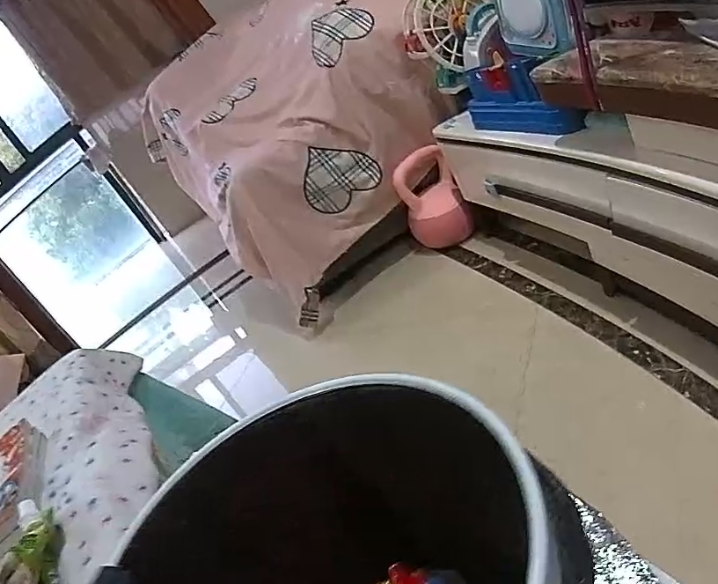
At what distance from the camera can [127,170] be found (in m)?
3.314

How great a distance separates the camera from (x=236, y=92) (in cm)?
157.6

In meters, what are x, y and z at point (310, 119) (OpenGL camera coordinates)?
(-0.110, 0.451, -1.352)

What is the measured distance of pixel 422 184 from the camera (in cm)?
144.1

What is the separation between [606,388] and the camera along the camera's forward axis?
82.5cm

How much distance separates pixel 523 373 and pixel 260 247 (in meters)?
0.734

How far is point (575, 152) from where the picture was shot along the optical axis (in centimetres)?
85.2

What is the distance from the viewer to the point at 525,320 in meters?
1.069

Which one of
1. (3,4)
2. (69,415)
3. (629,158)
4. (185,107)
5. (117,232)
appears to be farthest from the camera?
(117,232)

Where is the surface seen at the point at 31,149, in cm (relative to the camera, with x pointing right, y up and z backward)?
(-213.7, 111.6, -315.0)

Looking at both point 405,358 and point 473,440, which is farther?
point 405,358

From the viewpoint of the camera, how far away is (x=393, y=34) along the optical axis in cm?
127.3

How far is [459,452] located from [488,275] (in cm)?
109.2

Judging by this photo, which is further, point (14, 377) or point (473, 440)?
point (14, 377)

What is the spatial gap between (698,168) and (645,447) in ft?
1.336

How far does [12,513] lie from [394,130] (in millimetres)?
1247

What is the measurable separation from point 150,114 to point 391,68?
1.102 meters

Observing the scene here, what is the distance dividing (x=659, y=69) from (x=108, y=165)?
11.099 feet

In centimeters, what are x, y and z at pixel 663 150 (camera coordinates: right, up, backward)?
(45.3, 23.8, -70.1)

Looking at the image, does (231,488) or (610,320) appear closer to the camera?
(231,488)

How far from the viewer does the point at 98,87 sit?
3.053 m

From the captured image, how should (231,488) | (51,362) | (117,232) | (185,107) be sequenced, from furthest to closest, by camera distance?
(117,232) → (51,362) → (185,107) → (231,488)

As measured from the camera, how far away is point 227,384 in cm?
147.3
